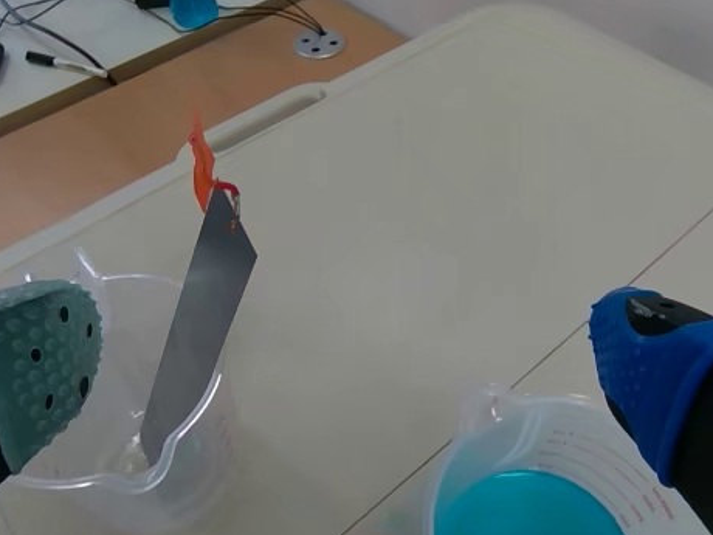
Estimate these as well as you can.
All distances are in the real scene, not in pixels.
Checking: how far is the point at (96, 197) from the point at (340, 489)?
22.6 in.
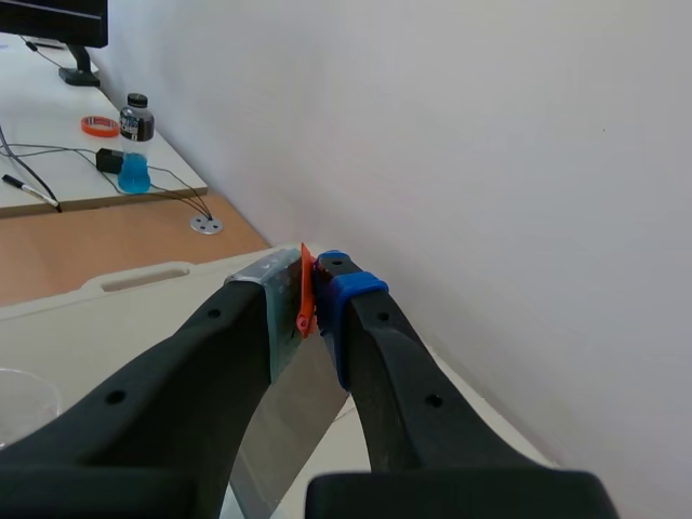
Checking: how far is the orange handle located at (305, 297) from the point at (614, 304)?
20.8 in.
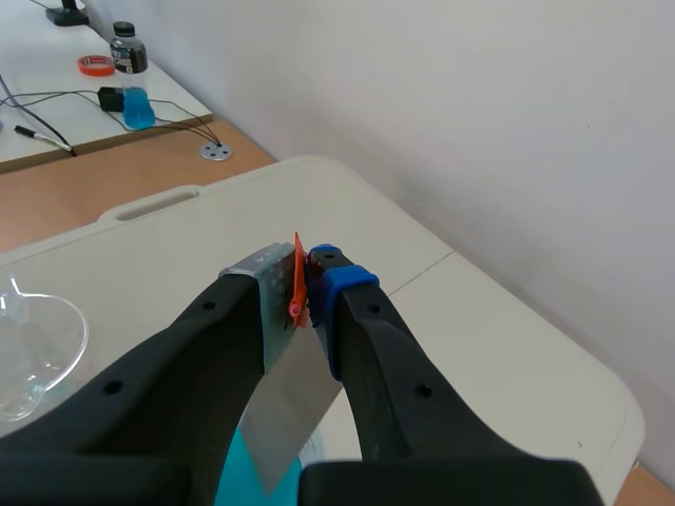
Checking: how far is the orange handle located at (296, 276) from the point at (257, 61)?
34.7 in.
